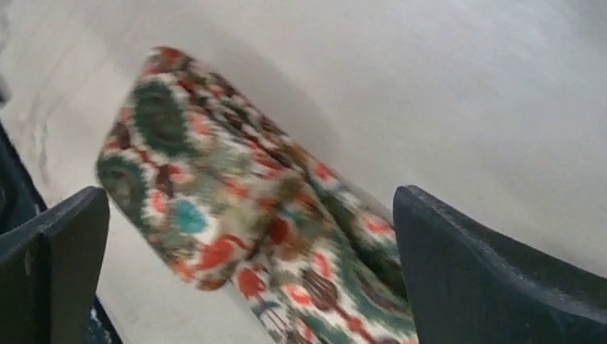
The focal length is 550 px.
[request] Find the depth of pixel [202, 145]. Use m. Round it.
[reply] 0.21
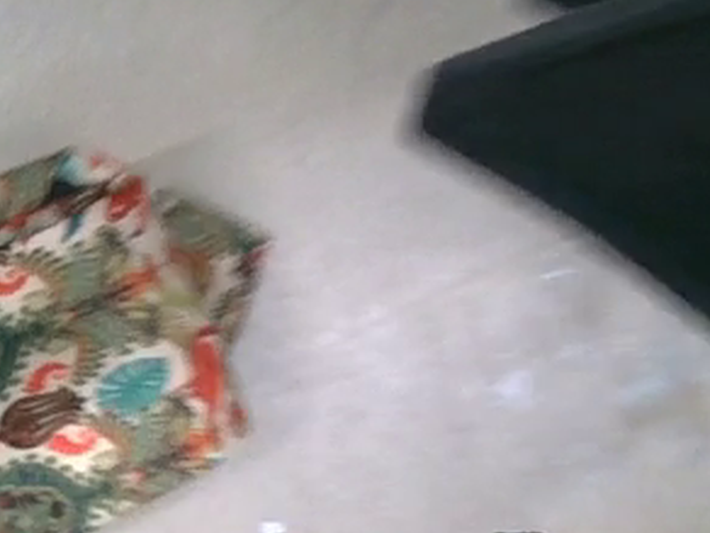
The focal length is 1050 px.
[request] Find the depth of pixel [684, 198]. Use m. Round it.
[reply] 0.14
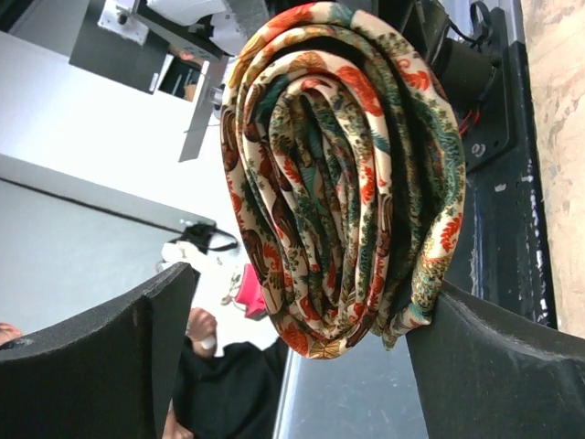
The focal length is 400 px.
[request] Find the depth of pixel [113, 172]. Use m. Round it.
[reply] 2.74
